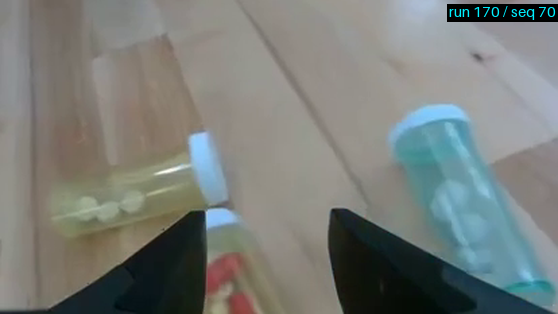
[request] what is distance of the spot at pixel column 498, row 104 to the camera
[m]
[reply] About 0.179 m.
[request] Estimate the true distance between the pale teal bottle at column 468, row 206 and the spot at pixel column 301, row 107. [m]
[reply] About 0.079 m.
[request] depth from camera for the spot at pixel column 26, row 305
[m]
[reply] About 0.145 m.
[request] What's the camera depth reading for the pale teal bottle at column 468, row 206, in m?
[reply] About 0.137 m.
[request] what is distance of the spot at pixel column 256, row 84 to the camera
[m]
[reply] About 0.202 m.
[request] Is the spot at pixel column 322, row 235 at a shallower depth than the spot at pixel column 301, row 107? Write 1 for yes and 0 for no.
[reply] 1
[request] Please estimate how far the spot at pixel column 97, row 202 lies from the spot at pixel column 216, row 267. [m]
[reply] About 0.055 m.
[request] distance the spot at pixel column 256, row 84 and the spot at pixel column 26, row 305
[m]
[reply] About 0.130 m.
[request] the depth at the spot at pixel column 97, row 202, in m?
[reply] About 0.158 m.
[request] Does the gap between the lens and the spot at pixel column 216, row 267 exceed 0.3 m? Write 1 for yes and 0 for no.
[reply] 0
